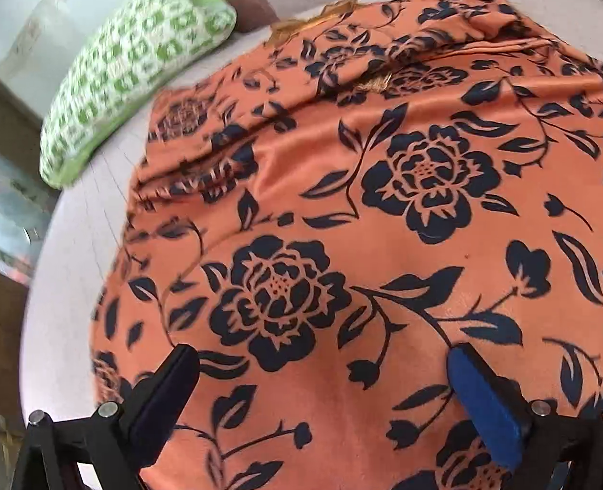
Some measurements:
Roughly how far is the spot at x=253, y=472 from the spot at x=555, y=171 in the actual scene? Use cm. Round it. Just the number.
22

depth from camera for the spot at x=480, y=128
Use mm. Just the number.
141

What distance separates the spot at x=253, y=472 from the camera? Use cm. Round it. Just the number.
11

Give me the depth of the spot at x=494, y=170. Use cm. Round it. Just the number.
13

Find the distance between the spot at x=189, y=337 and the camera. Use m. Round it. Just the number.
0.16

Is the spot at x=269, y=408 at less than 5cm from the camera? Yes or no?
No

